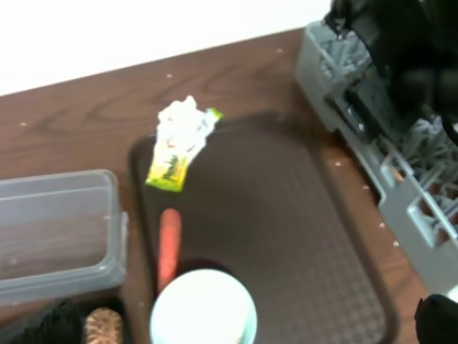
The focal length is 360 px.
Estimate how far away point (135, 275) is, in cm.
47.7
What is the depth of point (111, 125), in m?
0.603
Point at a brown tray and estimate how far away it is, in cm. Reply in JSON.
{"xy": [267, 225], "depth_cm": 52.2}
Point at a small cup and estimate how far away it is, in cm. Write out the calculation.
Location: (207, 299)
Edges: (151, 324), (256, 324)
Span in the image = 256 - 151 = 105 px
Real span: about 12.0 cm
Depth = focal length * real span / span in the image = 360 * 12.0 / 105 = 41.1 cm
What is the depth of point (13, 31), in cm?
54.9
